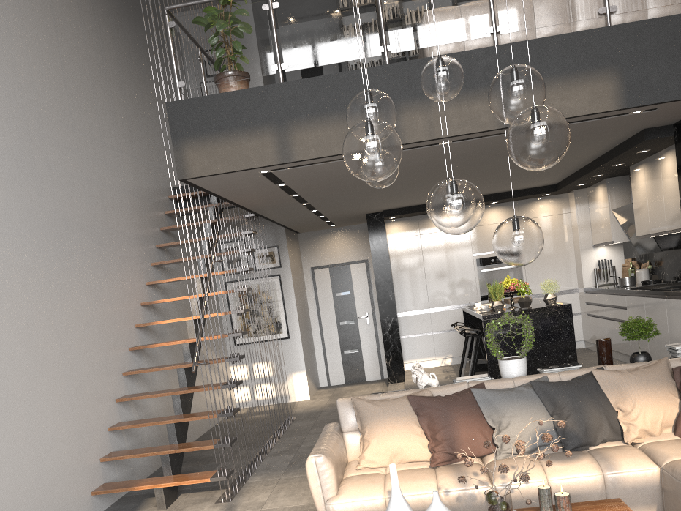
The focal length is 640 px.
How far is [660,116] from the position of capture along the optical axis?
5.40 metres

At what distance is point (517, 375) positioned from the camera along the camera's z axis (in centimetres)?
478

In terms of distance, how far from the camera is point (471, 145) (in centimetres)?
550

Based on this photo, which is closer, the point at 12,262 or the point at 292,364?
the point at 12,262

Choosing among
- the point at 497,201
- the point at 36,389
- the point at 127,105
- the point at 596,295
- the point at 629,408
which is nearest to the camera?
the point at 629,408

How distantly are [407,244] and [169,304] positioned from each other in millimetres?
3724

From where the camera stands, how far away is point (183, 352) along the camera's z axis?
6401mm

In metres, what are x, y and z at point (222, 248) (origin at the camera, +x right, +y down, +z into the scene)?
(-1.79, -0.09, 9.89)

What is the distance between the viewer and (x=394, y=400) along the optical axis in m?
4.40

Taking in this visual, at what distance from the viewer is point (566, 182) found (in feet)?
28.2

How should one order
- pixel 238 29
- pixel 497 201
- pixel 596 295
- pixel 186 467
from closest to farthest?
1. pixel 238 29
2. pixel 186 467
3. pixel 596 295
4. pixel 497 201

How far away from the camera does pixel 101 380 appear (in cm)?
578

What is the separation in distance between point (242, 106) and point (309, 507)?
314 cm

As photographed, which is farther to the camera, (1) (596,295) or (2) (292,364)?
(2) (292,364)

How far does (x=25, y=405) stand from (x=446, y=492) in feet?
10.2

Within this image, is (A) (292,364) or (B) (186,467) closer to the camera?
(B) (186,467)

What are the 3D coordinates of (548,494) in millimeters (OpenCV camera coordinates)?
(1026, 1170, 3008)

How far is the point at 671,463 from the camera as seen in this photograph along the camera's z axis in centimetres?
351

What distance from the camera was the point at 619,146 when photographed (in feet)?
21.3

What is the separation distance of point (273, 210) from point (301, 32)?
2.81 metres

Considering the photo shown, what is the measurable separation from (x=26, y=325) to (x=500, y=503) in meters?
3.79

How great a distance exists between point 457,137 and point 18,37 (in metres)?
3.66

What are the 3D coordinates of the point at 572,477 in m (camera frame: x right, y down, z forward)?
(1.37, 1.30, 3.61)
